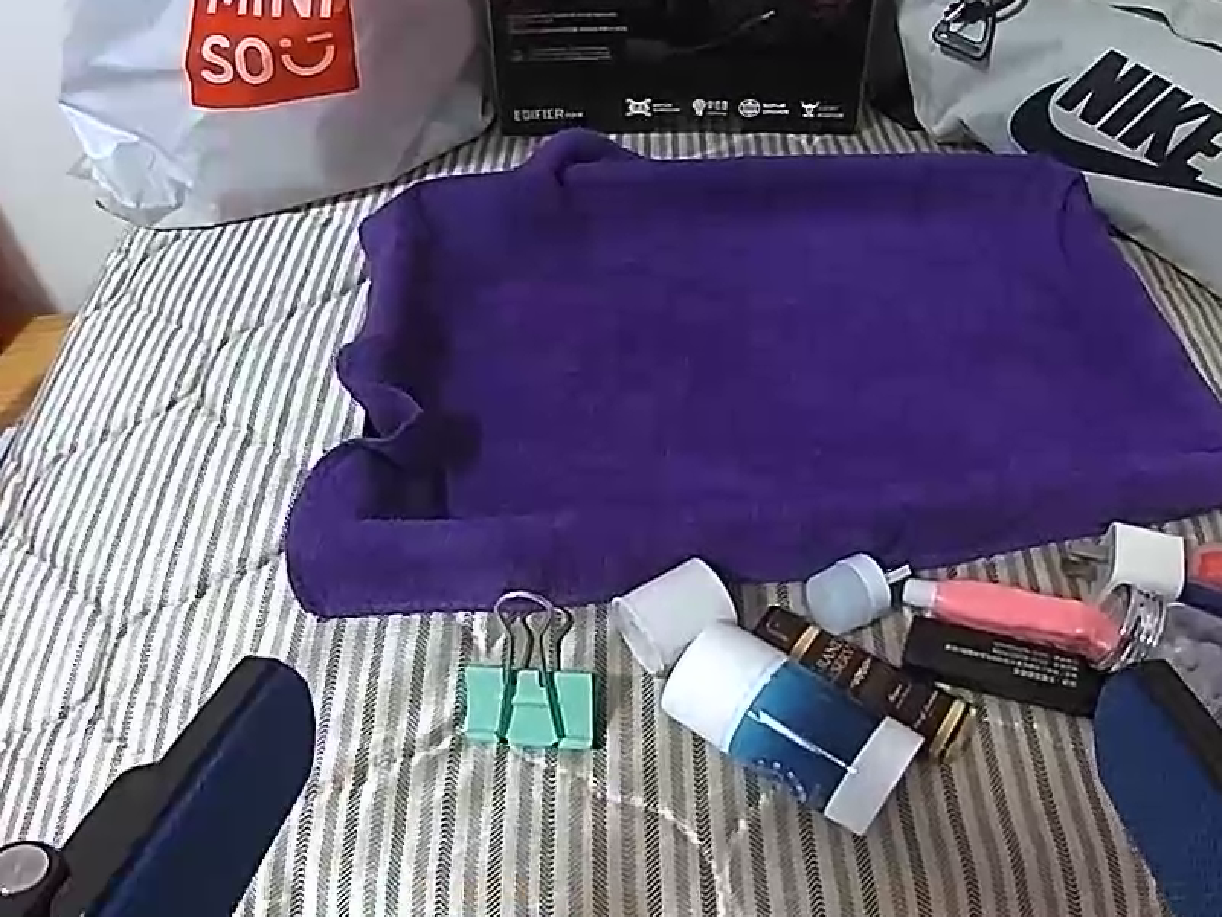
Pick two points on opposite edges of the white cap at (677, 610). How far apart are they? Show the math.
Actual size ≈ 3.6 cm
Edges: (626, 643), (721, 583)
Size in pixels = sqrt((721 - 626)^2 + (643 - 583)^2) = 112 px
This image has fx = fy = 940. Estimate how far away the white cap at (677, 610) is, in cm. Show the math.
Distance = focal length * actual size / size in pixels = 940 * 3.6 / 112 = 30.2 cm
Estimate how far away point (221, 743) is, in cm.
8.4
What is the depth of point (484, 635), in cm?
30.6
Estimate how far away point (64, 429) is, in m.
0.36
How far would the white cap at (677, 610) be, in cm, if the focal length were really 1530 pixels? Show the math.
Distance = focal length * actual size / size in pixels = 1530 * 3.6 / 112 = 49.2 cm
